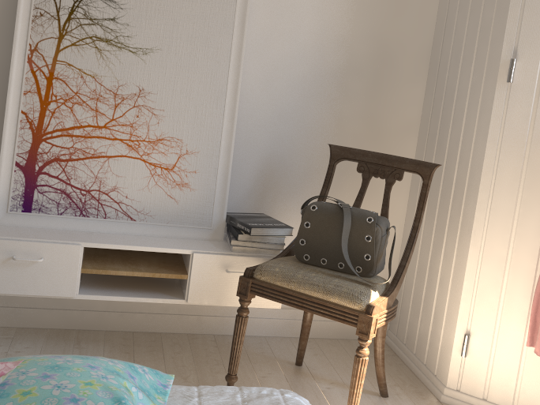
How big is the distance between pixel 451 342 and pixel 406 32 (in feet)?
4.33

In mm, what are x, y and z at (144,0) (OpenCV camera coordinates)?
(-487, -783, 2693)

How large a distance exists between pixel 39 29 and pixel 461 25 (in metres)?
1.64

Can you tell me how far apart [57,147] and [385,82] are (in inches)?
54.4

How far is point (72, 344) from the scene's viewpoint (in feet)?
9.14

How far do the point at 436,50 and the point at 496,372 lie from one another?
1358 millimetres

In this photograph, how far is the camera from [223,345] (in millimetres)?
2954

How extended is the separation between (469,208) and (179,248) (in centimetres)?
110

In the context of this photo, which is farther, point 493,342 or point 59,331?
point 59,331

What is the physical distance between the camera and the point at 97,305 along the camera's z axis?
2938 mm

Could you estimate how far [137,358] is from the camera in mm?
2723

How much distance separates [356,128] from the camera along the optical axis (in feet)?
9.91

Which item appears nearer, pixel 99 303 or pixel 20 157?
pixel 20 157

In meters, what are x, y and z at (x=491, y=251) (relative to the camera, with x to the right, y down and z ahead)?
(0.81, 0.18, 2.52)

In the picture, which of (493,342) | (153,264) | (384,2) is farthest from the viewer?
(384,2)

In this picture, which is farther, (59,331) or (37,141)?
(59,331)

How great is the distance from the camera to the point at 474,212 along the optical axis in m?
2.54

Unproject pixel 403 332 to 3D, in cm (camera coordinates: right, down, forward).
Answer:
(59, 57, 307)

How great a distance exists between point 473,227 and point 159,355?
130 centimetres

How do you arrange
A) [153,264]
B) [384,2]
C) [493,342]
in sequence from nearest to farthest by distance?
1. [493,342]
2. [153,264]
3. [384,2]

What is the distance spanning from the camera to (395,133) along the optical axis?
121 inches

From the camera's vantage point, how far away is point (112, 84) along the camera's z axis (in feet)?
8.84

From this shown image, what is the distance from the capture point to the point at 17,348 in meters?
2.69
